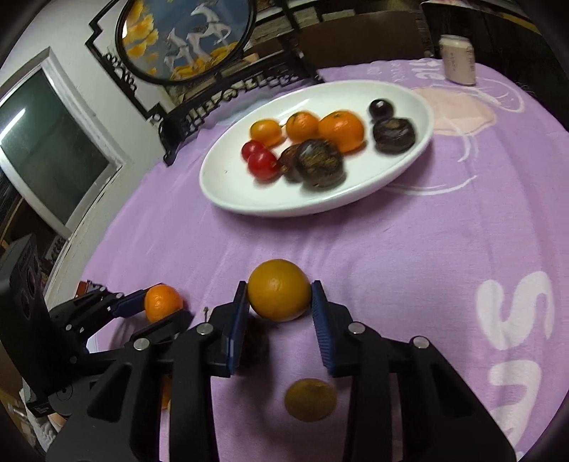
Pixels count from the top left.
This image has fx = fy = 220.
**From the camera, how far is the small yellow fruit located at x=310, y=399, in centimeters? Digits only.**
8

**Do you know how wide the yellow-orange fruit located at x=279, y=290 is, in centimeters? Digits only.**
3

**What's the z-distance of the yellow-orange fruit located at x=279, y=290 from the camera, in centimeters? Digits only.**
11

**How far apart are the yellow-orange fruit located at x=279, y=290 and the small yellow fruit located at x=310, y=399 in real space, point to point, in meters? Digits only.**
0.06

